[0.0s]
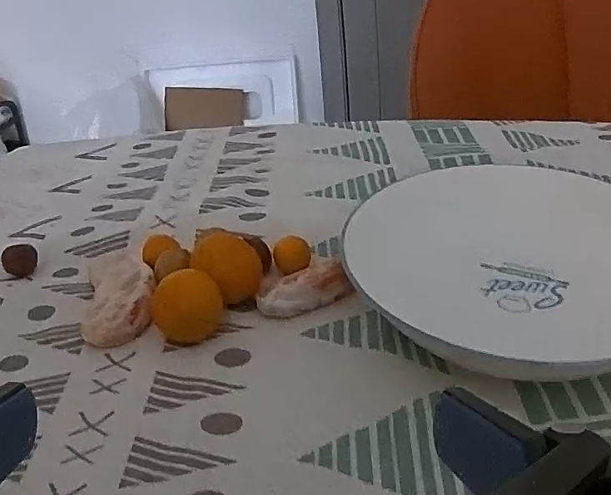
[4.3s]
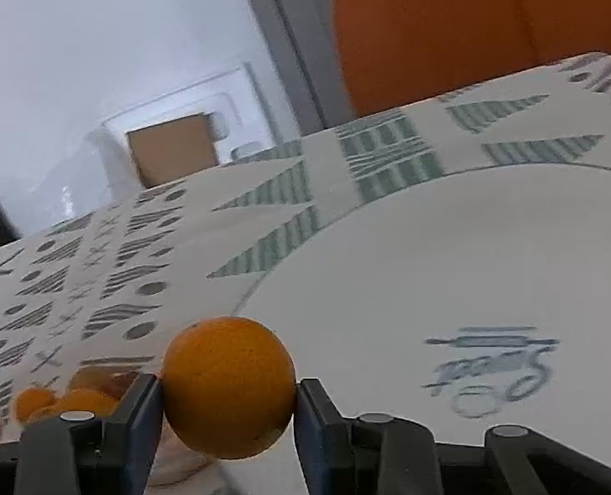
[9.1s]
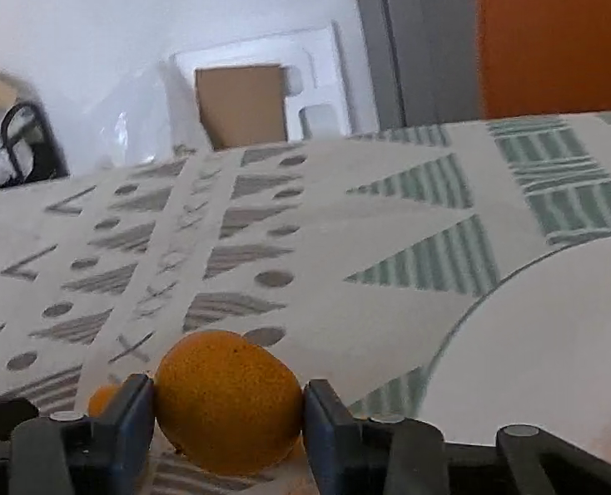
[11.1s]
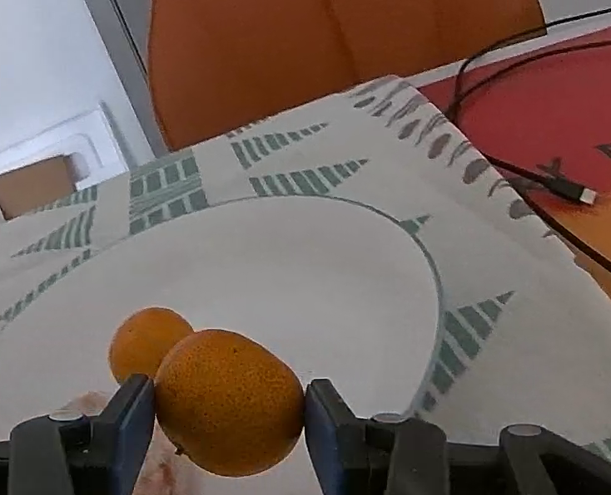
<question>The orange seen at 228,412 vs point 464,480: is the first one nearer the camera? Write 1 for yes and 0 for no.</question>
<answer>0</answer>
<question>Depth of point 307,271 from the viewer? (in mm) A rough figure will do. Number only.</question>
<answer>273</answer>
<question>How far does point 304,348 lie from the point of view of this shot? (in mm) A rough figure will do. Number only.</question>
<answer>248</answer>
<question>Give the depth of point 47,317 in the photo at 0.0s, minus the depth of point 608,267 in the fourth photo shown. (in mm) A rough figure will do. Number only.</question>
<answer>108</answer>
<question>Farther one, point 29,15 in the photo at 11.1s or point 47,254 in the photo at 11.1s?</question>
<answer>point 29,15 in the photo at 11.1s</answer>
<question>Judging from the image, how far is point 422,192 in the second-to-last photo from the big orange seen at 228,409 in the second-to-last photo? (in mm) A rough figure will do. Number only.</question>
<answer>255</answer>
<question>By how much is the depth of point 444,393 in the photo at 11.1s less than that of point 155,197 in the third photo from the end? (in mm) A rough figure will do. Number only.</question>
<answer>293</answer>
